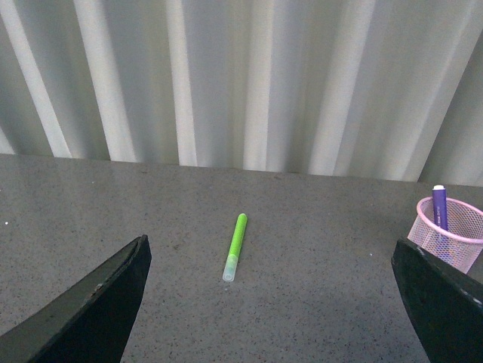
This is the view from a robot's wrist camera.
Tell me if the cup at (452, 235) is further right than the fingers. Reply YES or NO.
YES
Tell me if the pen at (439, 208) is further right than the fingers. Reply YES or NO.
YES
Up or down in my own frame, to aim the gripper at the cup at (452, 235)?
down
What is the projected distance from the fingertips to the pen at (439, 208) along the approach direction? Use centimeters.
26.2 centimeters
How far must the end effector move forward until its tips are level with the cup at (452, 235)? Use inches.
8.1 inches
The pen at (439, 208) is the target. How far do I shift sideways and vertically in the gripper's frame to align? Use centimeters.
26.4 centimeters to the right, 16.3 centimeters down
